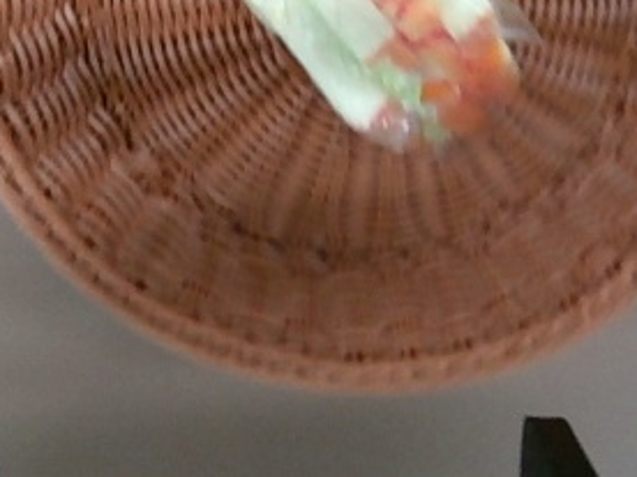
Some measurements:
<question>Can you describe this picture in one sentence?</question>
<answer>A round brown woven basket sits on a plain grey surface, holding a blurry white, green and orange-red item that looks wrapped in clear plastic, with a dark object at the bottom right edge.</answer>
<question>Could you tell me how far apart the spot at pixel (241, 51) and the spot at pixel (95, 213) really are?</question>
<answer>around 8.3 centimeters</answer>
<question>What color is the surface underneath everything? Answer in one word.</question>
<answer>Grey</answer>
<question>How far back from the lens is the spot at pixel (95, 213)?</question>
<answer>around 33.8 centimeters</answer>
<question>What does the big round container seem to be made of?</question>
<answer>Woven wicker or wicker-like plastic</answer>
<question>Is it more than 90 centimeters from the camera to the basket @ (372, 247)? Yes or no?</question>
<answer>no</answer>
